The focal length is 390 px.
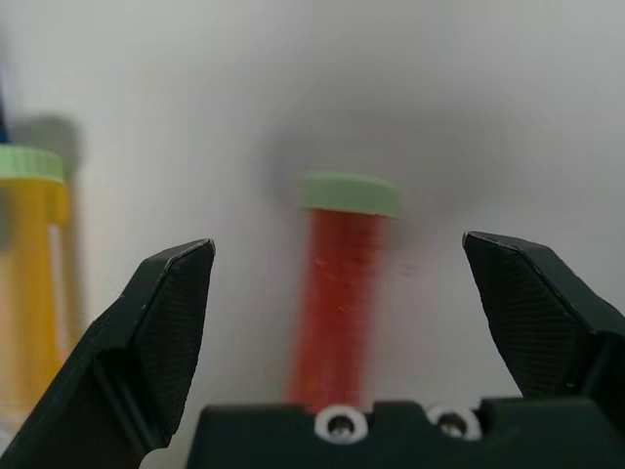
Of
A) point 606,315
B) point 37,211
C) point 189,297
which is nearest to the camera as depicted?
point 606,315

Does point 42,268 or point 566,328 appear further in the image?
point 42,268

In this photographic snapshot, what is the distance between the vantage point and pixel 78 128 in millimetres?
157

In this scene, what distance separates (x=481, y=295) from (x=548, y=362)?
2.7 centimetres

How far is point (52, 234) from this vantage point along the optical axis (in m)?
0.145

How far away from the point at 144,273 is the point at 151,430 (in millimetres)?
28

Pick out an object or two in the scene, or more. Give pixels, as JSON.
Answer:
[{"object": "red tube", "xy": [337, 293]}]

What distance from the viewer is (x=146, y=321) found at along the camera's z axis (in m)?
0.064

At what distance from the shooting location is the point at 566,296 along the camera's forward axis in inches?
2.56

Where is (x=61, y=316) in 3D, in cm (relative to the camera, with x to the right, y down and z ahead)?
(-9.5, 3.2, 14.7)

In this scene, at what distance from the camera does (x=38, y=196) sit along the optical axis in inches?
5.42

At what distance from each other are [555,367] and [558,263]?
1.9 cm

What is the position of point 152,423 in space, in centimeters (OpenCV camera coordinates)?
(-2.7, 3.3, 6.7)

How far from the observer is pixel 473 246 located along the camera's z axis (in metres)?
0.098

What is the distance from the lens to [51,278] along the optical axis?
0.467 ft

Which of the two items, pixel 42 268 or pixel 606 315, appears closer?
pixel 606 315

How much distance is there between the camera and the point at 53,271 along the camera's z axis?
0.146 metres

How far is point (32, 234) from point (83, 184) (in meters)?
0.029
